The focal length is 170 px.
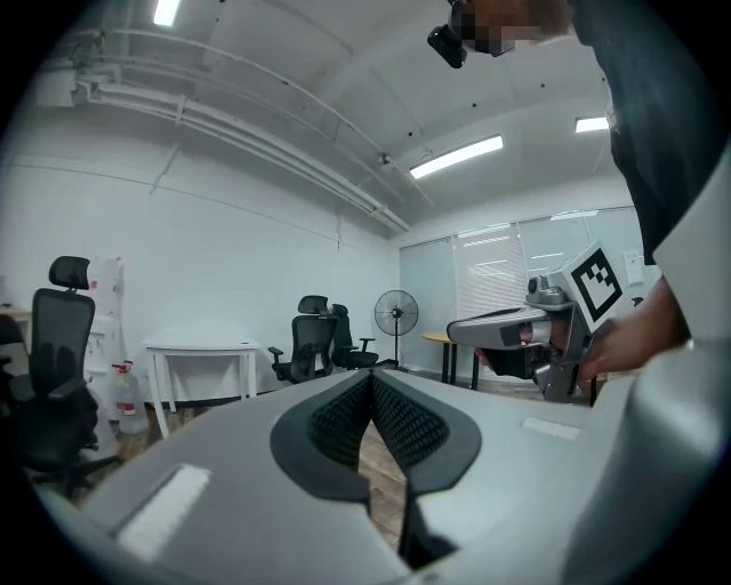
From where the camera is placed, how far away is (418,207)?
10.264ft

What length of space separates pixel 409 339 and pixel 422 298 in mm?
770

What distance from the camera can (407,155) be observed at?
2228 millimetres

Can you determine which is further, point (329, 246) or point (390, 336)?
point (390, 336)

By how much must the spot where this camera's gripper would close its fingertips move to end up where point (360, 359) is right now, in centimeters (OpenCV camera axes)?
(-8.3, 79.8, 189.5)

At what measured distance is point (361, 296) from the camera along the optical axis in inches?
111.81

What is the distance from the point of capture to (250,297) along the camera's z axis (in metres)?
1.597

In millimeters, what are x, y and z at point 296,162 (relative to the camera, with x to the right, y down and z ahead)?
(-772, -1395, 1575)

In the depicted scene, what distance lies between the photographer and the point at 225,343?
3.477ft

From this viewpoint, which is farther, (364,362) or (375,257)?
(375,257)

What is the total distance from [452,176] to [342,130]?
2.058m

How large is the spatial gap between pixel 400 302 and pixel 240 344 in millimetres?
2420

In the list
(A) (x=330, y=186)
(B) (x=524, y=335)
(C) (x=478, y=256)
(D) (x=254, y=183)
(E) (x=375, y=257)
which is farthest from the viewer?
(E) (x=375, y=257)

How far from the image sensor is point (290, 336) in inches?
74.35

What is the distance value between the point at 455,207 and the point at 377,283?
6.419ft

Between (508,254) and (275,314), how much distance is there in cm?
313.0

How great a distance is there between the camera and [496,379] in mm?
1926

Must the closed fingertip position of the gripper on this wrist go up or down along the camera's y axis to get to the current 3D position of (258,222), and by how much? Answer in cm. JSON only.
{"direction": "up", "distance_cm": 80.6}

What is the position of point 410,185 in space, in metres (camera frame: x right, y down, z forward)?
(0.849, -2.001, 2.985)

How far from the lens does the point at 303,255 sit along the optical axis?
2.102 meters

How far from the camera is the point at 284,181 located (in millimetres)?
1926

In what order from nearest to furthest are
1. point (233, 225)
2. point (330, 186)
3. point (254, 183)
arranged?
point (233, 225)
point (254, 183)
point (330, 186)

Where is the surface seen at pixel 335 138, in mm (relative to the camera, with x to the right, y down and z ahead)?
(-412, -1988, 1831)

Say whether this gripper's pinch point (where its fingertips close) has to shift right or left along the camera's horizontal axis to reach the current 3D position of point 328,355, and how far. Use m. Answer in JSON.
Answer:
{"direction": "left", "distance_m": 0.397}

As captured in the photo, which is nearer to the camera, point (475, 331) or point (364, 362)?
point (475, 331)

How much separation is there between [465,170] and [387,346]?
3560 millimetres

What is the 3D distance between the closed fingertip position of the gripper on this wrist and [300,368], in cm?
157.6
